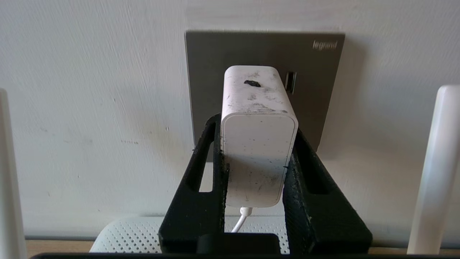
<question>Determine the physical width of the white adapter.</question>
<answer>3.0 centimetres</answer>
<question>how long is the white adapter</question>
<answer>7.6 centimetres</answer>
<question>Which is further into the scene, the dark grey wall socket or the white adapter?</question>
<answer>The dark grey wall socket</answer>
